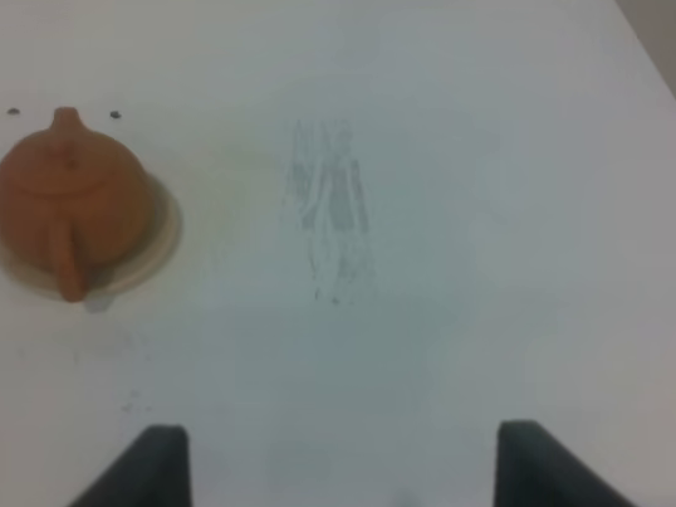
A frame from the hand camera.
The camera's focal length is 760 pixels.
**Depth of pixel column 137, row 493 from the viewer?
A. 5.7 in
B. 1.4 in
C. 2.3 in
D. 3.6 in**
D

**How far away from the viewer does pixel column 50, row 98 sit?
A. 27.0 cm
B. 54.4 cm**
B

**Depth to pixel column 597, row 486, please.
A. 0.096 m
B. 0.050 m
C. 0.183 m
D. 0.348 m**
A

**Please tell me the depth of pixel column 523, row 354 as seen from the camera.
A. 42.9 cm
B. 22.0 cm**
A

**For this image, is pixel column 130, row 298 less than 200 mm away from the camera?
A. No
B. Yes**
A

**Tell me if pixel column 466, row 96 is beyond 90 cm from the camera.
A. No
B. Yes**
A

